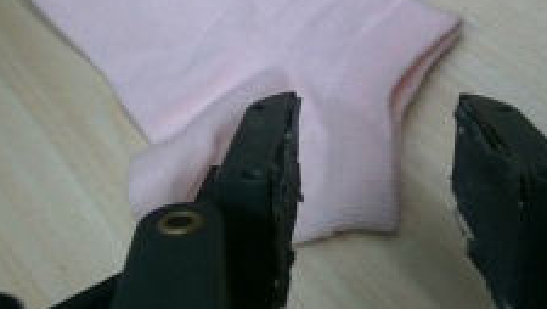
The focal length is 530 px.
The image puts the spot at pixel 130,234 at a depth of 158 mm.
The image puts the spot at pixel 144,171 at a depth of 157 mm.
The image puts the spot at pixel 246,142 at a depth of 85 mm.
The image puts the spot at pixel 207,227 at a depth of 71 mm.
